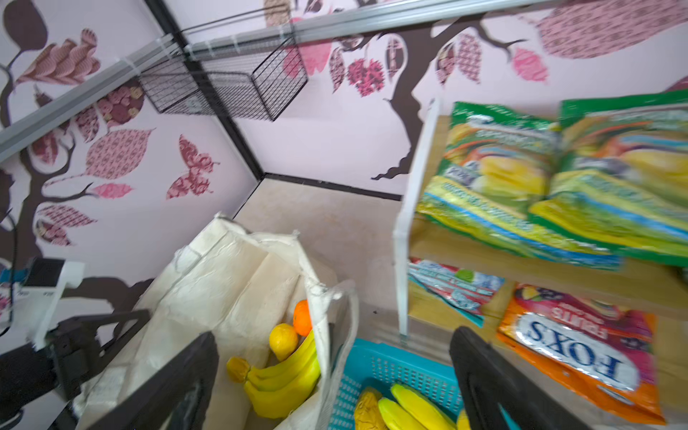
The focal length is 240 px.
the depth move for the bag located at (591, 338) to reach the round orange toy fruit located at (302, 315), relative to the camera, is farther
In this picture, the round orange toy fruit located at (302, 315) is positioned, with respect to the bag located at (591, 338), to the left.
